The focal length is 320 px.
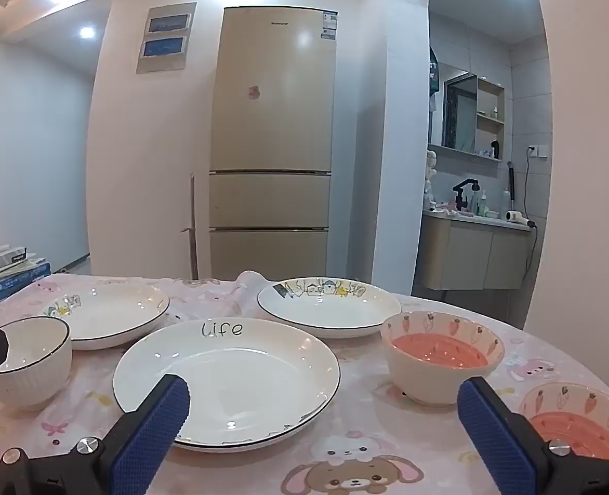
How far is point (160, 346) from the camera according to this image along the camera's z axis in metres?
0.295

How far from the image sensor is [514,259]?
5.399 ft

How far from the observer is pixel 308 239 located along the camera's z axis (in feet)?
4.599

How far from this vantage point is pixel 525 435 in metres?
0.058

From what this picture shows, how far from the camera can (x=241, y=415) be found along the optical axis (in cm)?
23.5

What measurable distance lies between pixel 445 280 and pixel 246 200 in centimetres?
111.2

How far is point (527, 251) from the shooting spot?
1.647m

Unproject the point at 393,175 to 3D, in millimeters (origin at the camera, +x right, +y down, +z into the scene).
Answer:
(418, -350, 1465)

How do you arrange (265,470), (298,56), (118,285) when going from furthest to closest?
(298,56), (118,285), (265,470)

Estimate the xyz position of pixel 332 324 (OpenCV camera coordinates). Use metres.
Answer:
(0.038, 0.105, 0.429)

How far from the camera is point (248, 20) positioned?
116.6cm

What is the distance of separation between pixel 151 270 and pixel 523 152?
2628 millimetres

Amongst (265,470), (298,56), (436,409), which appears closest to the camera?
(265,470)

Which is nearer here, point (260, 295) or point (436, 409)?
point (436, 409)

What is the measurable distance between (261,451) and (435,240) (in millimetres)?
1581

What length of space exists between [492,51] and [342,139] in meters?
1.478

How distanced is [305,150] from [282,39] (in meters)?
0.545

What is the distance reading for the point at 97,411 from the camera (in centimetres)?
20.9

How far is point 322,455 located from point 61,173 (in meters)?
3.852

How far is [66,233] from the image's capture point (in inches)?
115.44

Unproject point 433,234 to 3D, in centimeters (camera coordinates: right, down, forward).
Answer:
(68.0, -8.0, 159.7)

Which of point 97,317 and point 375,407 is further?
point 97,317

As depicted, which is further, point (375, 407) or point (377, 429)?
point (375, 407)
